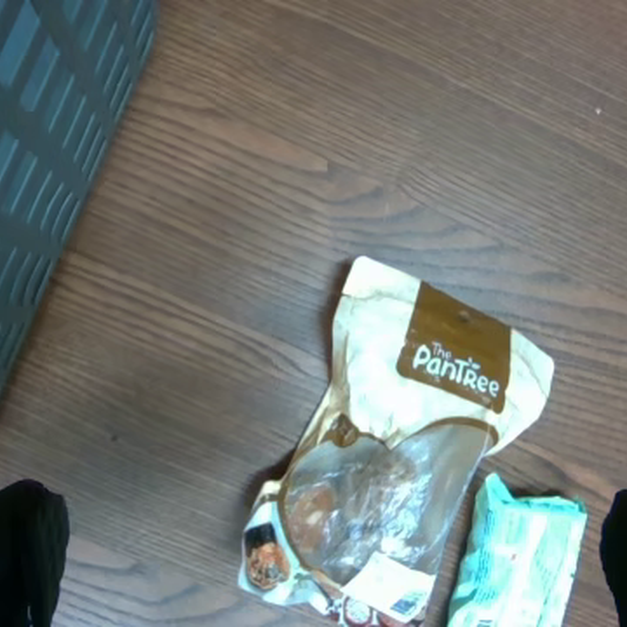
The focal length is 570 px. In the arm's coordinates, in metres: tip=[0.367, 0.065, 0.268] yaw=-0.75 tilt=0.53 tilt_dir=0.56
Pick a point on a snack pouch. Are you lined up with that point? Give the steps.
Snack pouch: at (441, 377)
Going straight down, the gripper lands at: (263, 389)
Error right in the picture: about 0.101 m
Error up in the picture: about 0.012 m
Picture right, in the arm's axes = (cos(yaw), sin(yaw)) = (cos(-0.75), sin(-0.75)) = (0.732, -0.682)
Picture up, in the arm's axes = (-sin(yaw), cos(yaw)) = (0.682, 0.732)
Move = error right * picture right + error up * picture up = 0.101 * (0.732, -0.682) + 0.012 * (0.682, 0.732) = (0.082, -0.060) m
Target = tip + move = (0.367, 0.065) + (0.082, -0.060) = (0.449, 0.005) m
Length of the move = sqrt(0.082^2 + (-0.060)^2) = 0.102 m
Lined up (within 0.02 m)? 0.102 >= 0.02, so no
